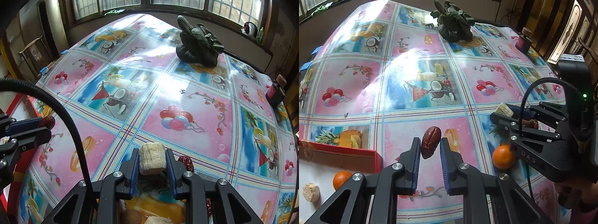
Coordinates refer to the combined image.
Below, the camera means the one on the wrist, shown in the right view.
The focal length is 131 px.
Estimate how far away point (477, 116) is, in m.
0.202
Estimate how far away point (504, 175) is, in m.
0.066
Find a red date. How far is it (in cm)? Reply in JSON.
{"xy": [430, 141], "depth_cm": 11.7}
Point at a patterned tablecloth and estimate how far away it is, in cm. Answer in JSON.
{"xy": [409, 73], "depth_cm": 24.6}
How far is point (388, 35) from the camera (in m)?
0.288
